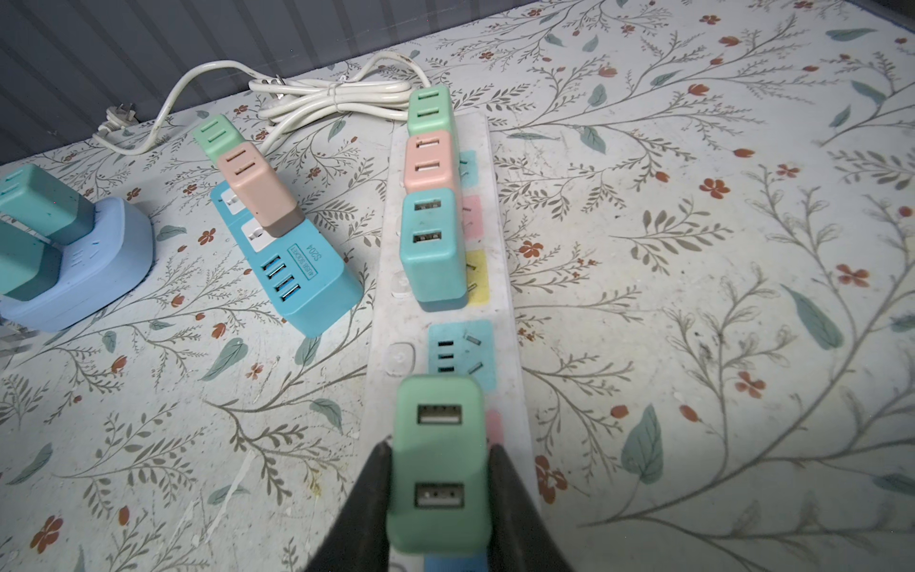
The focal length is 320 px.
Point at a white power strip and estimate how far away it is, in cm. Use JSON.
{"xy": [398, 356], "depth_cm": 16.2}
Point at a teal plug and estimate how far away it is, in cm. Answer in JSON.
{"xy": [433, 257], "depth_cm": 13.5}
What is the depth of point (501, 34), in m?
0.37
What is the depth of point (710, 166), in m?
0.22
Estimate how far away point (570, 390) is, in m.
0.17
